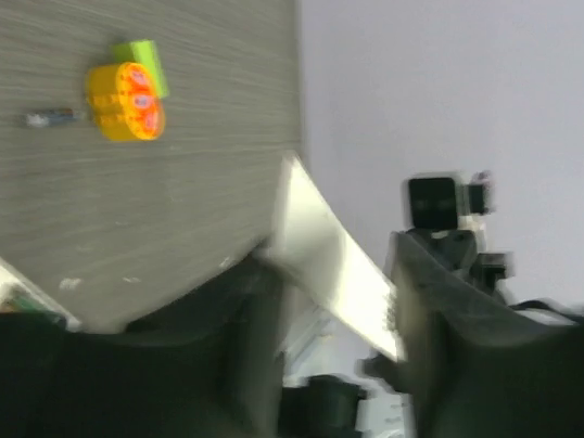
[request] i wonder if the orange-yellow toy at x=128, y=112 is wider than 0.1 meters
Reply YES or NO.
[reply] NO
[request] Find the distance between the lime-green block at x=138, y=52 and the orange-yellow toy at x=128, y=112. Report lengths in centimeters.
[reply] They're about 5.8 centimeters apart.
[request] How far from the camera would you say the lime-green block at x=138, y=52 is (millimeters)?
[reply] Close to 393 millimeters.
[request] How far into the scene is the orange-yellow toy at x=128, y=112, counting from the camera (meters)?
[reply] 0.370 meters.
